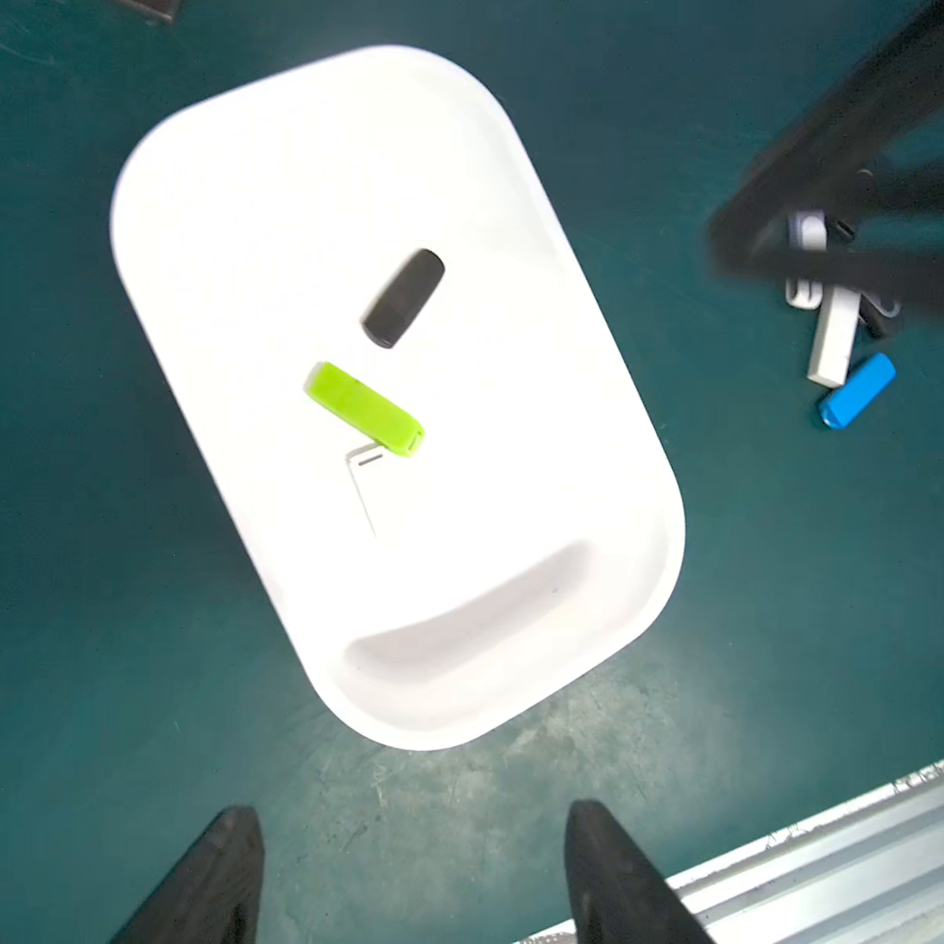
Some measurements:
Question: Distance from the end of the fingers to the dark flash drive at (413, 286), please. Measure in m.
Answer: 0.220 m

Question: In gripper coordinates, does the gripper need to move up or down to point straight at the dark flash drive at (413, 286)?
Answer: up

